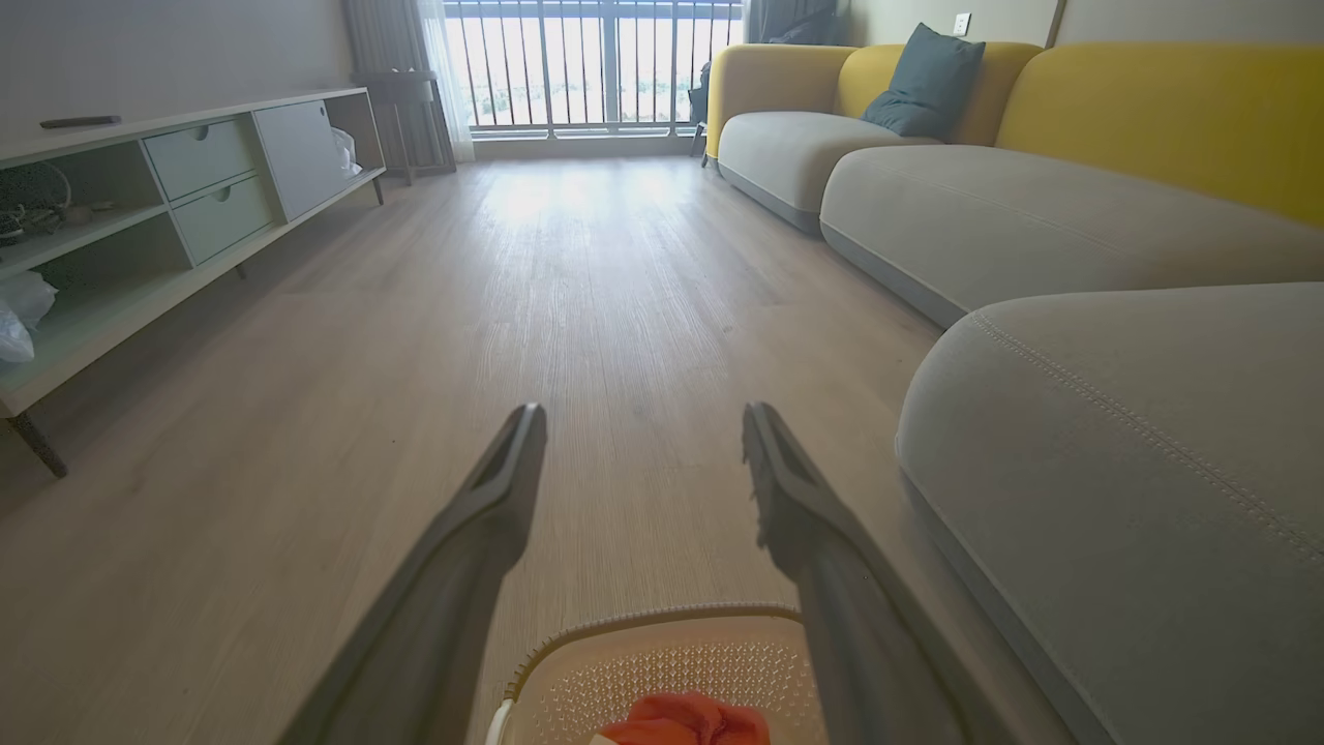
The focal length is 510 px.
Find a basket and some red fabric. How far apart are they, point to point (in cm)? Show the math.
Basket: at (719, 650), depth ≈ 47.9 cm
Red fabric: at (673, 717), depth ≈ 42.7 cm
Offset across the image ≈ 5.3 cm
Depth offset = 47.9 - 42.7 = 5.2 cm
Distance = sqrt(offset across the image^2 + depth offset^2) = sqrt(5.3^2 + 5.2^2) = 7.4 cm
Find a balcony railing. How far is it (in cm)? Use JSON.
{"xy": [567, 65], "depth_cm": 317.9}
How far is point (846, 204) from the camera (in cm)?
149.6
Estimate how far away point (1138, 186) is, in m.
0.978
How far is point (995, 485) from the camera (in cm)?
52.1
